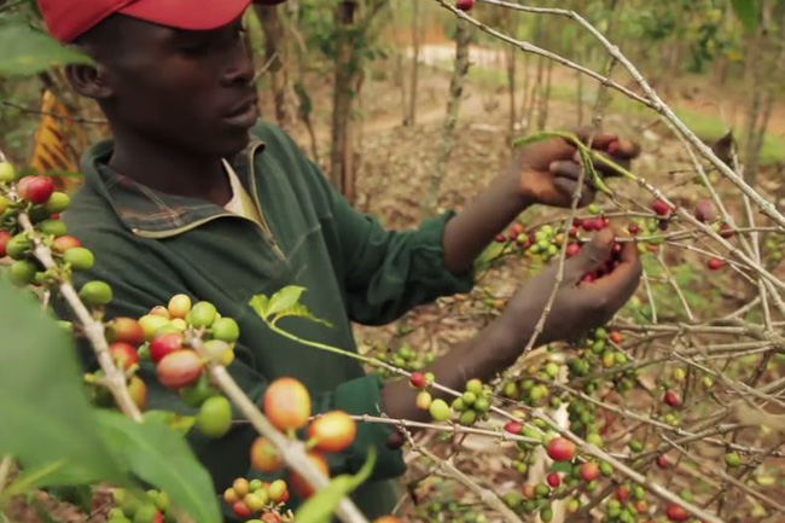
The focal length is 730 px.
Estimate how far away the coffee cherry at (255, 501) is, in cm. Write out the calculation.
Endpoints: (244, 501), (266, 501)
Real size ≈ 2.6 cm
Size in pixels = 266 - 244 = 22 px
Depth = focal length · real size / size in pixels = 730 · 2.6 / 22 = 86.3 cm
